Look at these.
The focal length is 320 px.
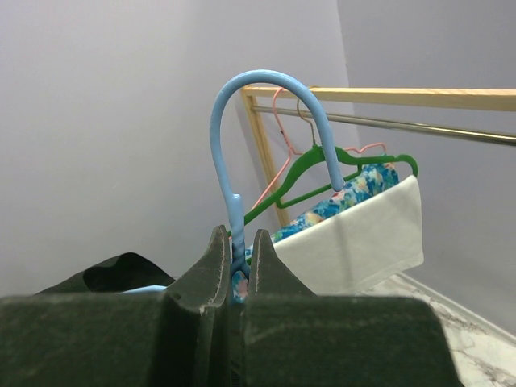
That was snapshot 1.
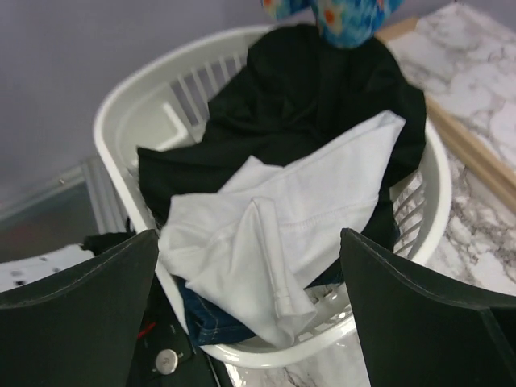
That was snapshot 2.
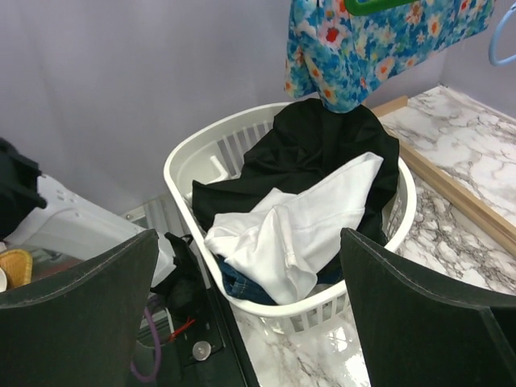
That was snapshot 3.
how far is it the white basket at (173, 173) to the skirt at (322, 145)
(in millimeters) Taking depth into account, the white basket at (173, 173) and the skirt at (322, 145) are 266 mm apart.
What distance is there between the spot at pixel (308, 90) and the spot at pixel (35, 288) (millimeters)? The Euclidean distance from the spot at pixel (308, 90) to the spot at pixel (35, 288) measures 493 mm.
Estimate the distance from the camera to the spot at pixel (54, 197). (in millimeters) The estimated depth of the spot at pixel (54, 197) from the camera is 311 mm.
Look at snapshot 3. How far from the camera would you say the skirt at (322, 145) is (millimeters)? Measured from the camera, the skirt at (322, 145) is 539 mm away.
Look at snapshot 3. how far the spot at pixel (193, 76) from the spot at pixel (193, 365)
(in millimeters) The spot at pixel (193, 76) and the spot at pixel (193, 365) are 496 mm apart.
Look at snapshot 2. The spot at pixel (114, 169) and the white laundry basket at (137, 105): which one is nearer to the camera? Comparing the spot at pixel (114, 169) with the white laundry basket at (137, 105), the nearer to the camera is the spot at pixel (114, 169).
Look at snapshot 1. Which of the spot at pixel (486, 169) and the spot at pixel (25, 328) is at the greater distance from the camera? Between the spot at pixel (486, 169) and the spot at pixel (25, 328), the more distant from the lens is the spot at pixel (486, 169).
